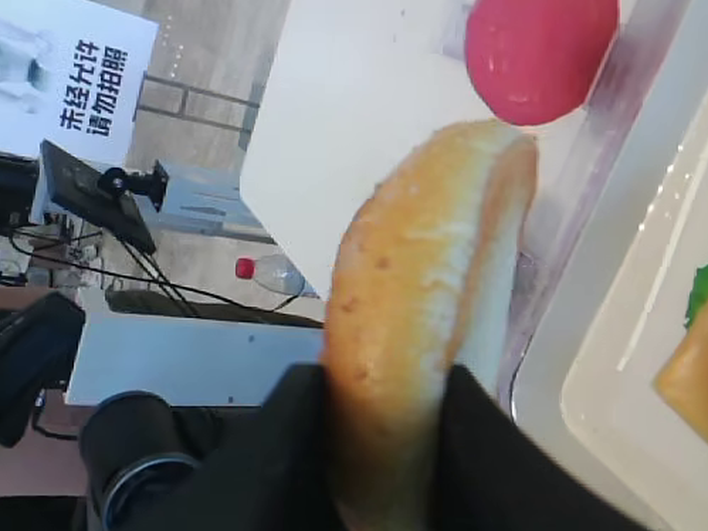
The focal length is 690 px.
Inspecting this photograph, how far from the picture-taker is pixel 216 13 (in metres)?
3.666

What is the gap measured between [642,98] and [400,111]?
0.743ft

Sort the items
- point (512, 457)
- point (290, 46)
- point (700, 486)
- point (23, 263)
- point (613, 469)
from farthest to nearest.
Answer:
point (23, 263) → point (290, 46) → point (613, 469) → point (700, 486) → point (512, 457)

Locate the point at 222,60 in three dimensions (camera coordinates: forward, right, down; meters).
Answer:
(3.539, -0.664, -1.035)

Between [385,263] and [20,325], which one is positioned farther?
[20,325]

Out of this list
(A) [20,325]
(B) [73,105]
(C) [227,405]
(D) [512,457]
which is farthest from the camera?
(B) [73,105]

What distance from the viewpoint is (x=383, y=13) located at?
52.8 cm

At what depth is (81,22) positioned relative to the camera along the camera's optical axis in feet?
8.305

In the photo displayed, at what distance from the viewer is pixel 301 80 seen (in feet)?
2.088

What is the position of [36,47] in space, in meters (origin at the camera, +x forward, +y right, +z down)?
(2.505, -1.118, -0.767)

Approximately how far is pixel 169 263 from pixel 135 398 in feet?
12.053

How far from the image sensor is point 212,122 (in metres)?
3.208

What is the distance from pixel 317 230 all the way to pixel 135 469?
0.821 feet

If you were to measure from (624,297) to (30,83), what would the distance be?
266.7cm

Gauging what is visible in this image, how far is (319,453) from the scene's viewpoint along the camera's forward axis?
0.110m

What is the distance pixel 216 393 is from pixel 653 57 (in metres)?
0.871

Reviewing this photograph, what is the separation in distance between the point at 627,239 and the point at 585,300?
3.4cm

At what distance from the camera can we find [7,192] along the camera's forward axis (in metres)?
1.434

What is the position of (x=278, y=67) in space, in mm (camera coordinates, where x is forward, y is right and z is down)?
(683, -73, -194)

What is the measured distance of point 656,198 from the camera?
305 millimetres

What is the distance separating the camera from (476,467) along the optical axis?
0.273 feet

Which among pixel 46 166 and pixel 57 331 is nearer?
pixel 57 331

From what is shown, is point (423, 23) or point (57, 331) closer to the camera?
point (57, 331)
